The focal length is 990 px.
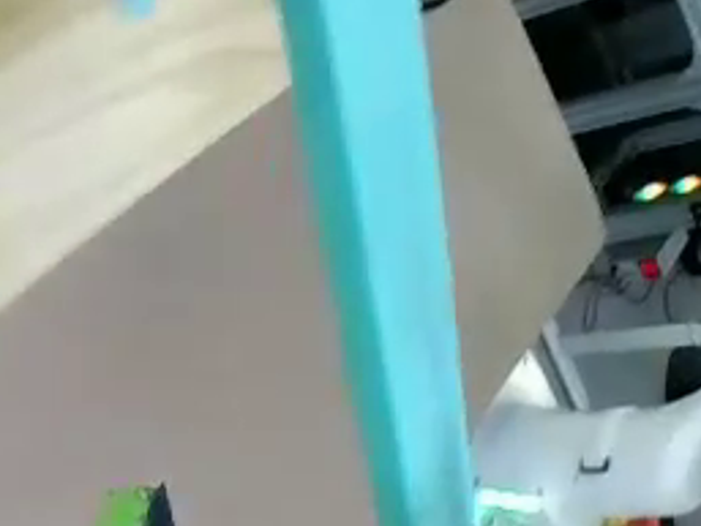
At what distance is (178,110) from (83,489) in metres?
0.399

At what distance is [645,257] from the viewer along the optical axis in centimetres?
267.8

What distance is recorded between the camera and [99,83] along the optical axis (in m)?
0.228

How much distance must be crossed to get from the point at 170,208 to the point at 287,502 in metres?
0.224

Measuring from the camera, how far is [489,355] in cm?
87.4

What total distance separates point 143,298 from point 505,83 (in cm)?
46.3

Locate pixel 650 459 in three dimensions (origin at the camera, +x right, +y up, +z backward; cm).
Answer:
(28.4, -18.9, -90.4)

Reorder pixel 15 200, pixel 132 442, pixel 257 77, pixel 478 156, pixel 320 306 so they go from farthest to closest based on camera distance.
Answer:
pixel 478 156 > pixel 320 306 > pixel 132 442 > pixel 257 77 > pixel 15 200

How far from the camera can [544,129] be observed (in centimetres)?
97.6

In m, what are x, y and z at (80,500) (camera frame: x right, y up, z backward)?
(-0.166, -0.143, -0.578)

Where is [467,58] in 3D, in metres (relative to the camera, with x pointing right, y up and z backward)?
(0.107, 0.190, -0.900)

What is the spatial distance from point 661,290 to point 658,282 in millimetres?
99

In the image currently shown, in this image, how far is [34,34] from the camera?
0.215m

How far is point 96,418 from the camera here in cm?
59.5

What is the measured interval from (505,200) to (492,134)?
0.063 meters

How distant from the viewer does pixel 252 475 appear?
2.212 feet

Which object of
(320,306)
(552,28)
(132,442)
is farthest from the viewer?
(552,28)

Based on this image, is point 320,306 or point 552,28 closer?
point 320,306

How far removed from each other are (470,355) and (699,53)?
3.843ft

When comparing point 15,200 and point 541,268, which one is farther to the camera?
point 541,268

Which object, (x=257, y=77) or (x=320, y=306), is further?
(x=320, y=306)

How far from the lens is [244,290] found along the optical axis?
69.0cm

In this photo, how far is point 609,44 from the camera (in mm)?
2424
